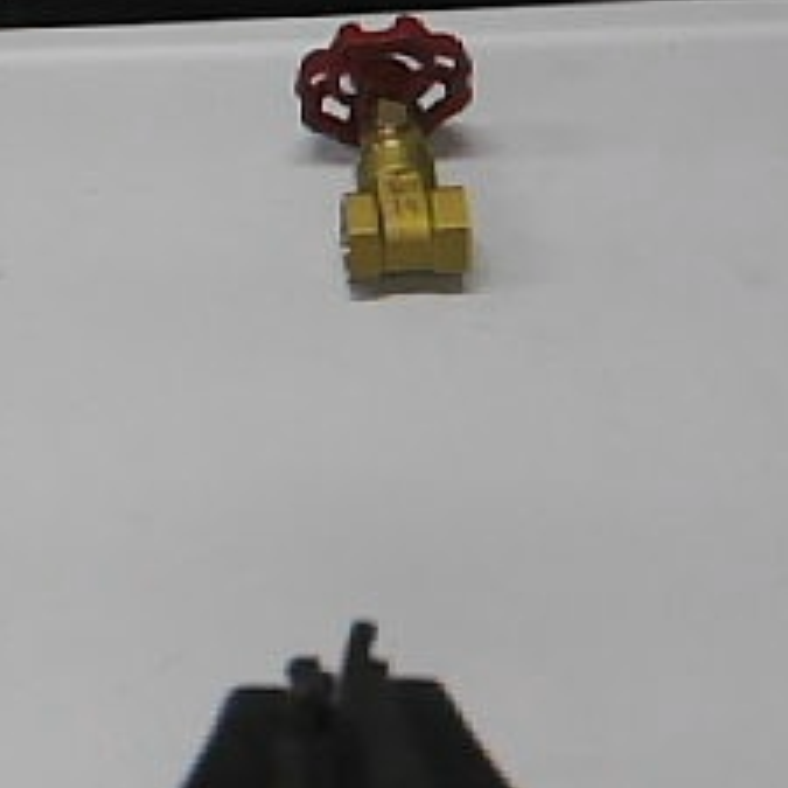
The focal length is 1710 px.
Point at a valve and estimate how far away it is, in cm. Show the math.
Location: (386, 85)
Endpoints: (379, 28), (400, 276)
Span in the image = √((400 - 379)² + (276 - 28)²) = 249 px
True span ≈ 7.2 cm
Depth = focal length × true span / span in the image = 1710 × 7.2 / 249 = 49.4 cm
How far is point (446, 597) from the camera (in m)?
0.408
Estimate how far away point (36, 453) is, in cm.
43.8
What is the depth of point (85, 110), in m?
0.531
